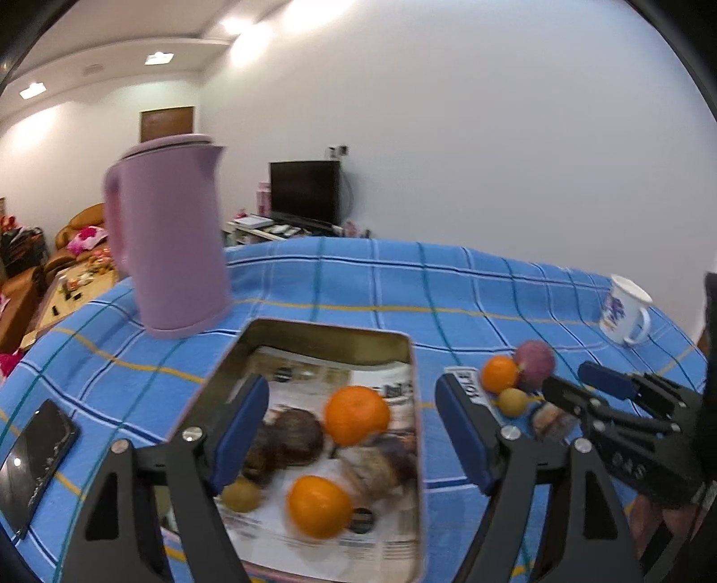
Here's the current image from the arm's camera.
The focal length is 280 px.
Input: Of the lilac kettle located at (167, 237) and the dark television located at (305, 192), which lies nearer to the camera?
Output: the lilac kettle
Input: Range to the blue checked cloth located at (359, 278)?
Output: 0.38 meters
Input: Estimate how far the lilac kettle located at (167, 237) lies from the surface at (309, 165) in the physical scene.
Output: 1.74 meters
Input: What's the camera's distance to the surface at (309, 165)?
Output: 1.72 meters
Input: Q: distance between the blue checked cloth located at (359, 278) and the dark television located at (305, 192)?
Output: 1.69 meters
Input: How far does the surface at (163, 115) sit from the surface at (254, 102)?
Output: 1.95 meters
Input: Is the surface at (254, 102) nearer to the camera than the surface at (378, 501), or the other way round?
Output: the surface at (378, 501)
